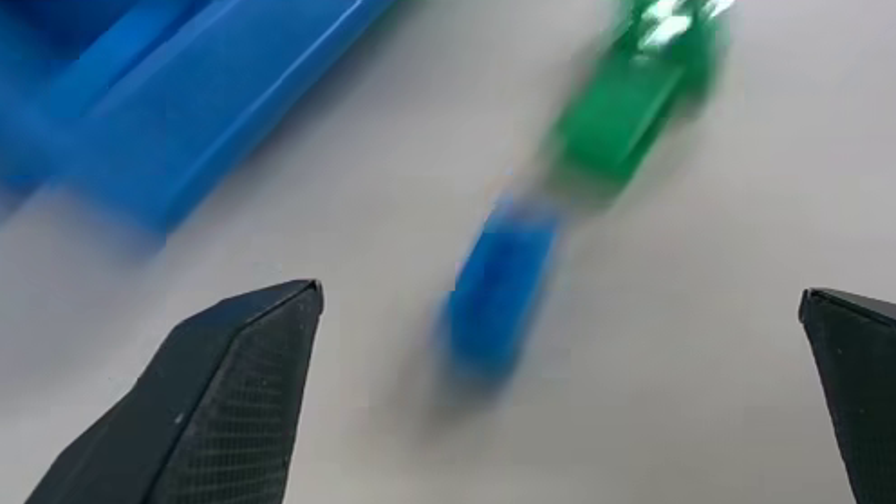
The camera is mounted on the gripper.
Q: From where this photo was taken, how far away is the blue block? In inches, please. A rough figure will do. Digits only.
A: 6
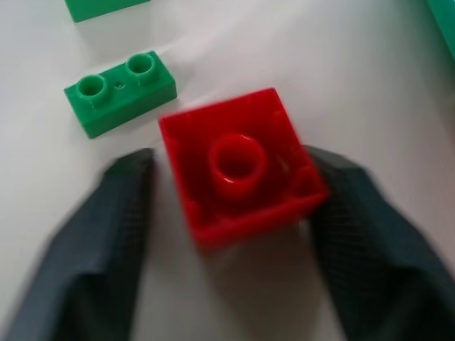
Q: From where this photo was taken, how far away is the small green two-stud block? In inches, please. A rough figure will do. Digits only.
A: 4
